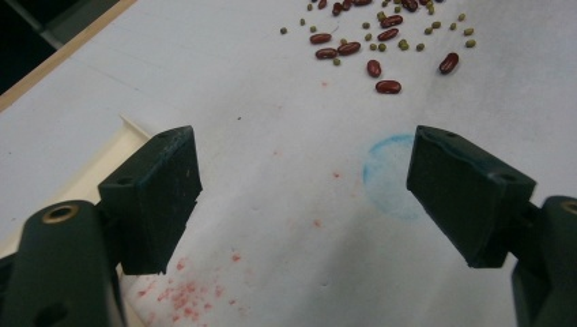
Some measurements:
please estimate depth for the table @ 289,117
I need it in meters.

0.195 m.

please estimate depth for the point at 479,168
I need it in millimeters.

78 mm.

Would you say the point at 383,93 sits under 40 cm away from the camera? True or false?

True.

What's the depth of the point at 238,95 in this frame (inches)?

8.7 in.

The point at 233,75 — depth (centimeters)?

23.7 cm.

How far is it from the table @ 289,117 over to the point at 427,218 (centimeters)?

10.3 cm.

